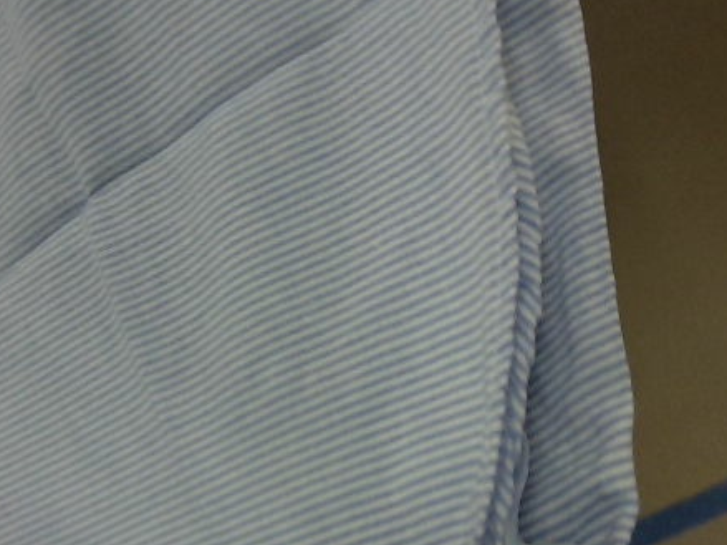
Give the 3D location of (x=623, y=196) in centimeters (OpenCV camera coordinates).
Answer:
(7.5, -2.2, 21.6)

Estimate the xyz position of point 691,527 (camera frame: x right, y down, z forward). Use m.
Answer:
(0.100, 0.078, 0.229)

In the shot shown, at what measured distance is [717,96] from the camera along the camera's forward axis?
0.675 feet

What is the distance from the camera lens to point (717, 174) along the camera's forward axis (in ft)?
0.690

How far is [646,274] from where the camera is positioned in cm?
22.1

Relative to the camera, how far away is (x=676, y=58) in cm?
20.5

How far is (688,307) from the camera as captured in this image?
22.1 centimetres

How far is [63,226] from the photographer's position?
231mm

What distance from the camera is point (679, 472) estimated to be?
23.1 centimetres

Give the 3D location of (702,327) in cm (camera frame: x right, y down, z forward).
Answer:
(10.0, 1.6, 22.1)

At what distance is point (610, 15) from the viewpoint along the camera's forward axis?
205mm

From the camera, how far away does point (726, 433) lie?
0.225 metres
